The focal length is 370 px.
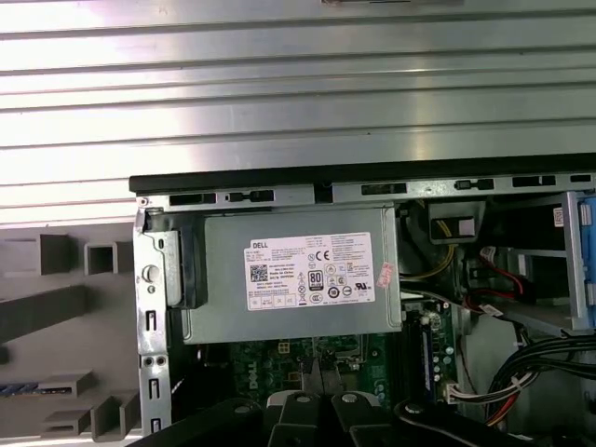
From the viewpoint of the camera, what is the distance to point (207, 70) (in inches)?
15.33

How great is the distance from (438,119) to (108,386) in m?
0.440

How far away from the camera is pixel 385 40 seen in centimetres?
39.5

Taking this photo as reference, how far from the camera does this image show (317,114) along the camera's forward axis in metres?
0.390

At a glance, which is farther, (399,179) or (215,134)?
(215,134)

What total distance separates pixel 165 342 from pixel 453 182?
192 mm

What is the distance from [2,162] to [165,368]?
328mm

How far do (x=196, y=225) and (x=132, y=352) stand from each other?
0.227 m

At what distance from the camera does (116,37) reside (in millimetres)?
388

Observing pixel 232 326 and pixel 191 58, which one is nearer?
pixel 232 326

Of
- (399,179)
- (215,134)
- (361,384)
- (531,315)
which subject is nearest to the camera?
(399,179)

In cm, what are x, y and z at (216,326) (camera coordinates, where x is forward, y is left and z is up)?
(22.2, 4.9, -5.9)

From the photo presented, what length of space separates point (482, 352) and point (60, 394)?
0.417 m

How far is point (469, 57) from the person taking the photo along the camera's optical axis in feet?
1.298

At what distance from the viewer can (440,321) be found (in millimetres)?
364

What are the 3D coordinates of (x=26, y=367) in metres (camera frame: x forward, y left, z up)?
(0.367, 0.274, -0.140)

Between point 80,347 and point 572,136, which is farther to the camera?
point 572,136

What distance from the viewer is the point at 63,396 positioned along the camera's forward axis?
0.346m

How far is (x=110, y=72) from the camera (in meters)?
0.387

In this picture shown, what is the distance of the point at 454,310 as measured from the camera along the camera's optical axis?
374mm

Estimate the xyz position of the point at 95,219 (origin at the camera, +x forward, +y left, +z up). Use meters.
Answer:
(0.381, 0.211, 0.009)

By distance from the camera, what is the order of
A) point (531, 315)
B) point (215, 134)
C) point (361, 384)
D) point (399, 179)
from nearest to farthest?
point (399, 179) → point (531, 315) → point (361, 384) → point (215, 134)

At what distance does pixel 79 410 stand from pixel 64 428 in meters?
0.019
